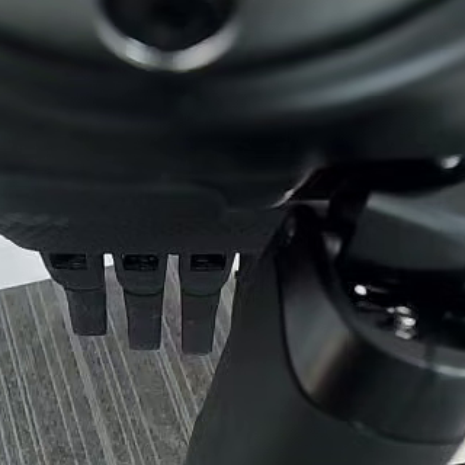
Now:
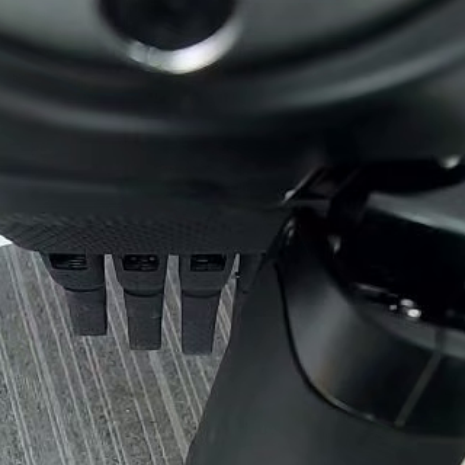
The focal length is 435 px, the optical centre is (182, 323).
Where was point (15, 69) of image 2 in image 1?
on the gripper
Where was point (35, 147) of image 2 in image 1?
on the gripper
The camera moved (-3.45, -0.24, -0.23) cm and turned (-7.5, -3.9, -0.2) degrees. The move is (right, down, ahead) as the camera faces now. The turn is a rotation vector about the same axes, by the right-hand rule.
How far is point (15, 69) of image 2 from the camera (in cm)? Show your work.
In image 1: it moves with the camera, so can't triangulate
Depth ≈ 4.5 cm
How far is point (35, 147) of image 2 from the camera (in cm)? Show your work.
In image 1: it moves with the camera, so can't triangulate
Depth ≈ 5.2 cm
